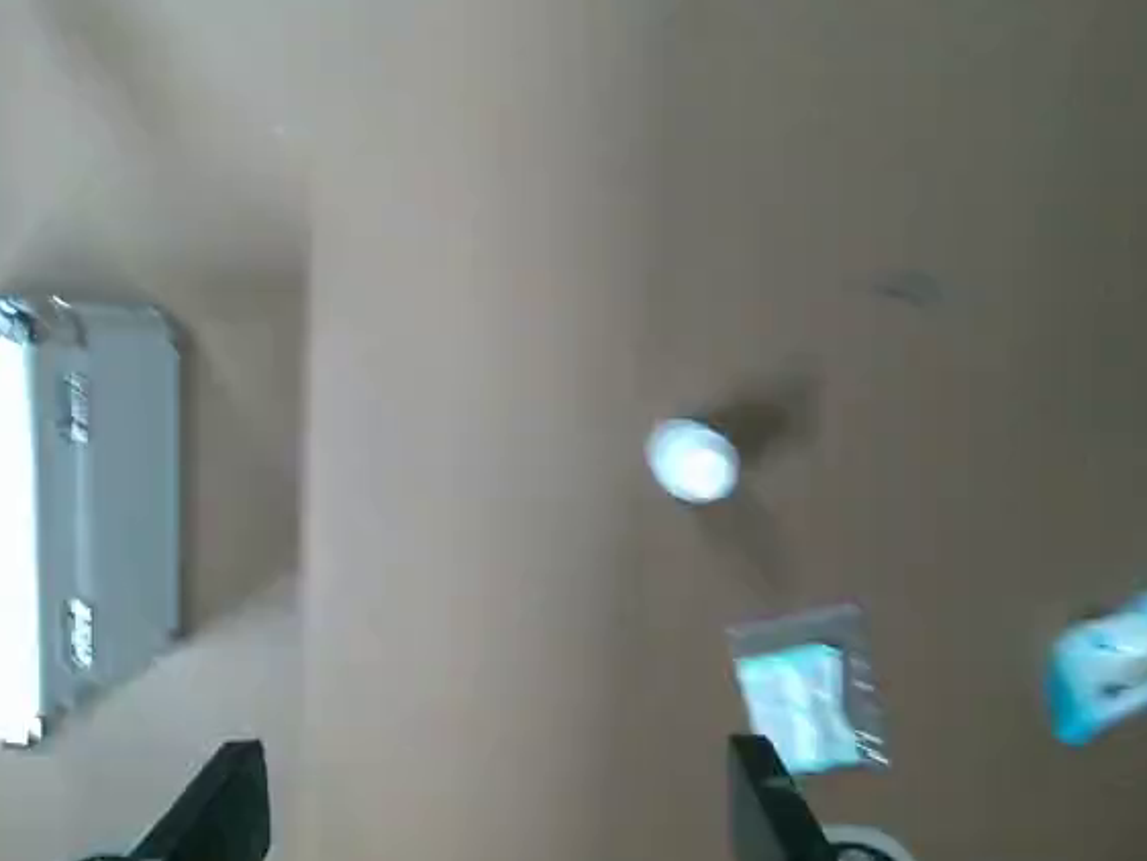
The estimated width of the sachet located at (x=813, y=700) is 9.5 centimetres.
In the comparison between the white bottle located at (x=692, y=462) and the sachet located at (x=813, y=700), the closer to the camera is the white bottle.
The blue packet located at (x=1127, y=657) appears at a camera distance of 53.7 centimetres.
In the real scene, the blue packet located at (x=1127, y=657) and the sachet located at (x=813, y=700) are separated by 21.3 centimetres, point to point.
